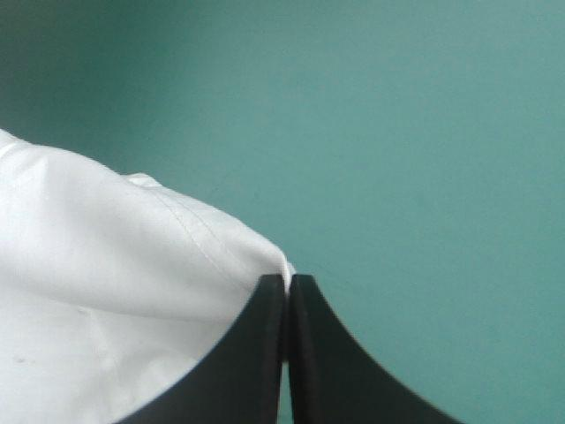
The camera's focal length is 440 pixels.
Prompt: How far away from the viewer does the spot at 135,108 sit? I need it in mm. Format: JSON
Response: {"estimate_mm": 271}

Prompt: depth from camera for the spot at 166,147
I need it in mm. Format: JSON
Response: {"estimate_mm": 270}

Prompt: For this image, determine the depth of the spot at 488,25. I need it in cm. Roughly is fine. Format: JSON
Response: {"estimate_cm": 32}

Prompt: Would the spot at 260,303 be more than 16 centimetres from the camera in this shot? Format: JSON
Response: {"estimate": false}

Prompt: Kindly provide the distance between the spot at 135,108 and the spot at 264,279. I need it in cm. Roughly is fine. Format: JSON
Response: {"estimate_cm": 19}

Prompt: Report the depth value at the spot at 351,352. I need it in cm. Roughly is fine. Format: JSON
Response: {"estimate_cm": 8}

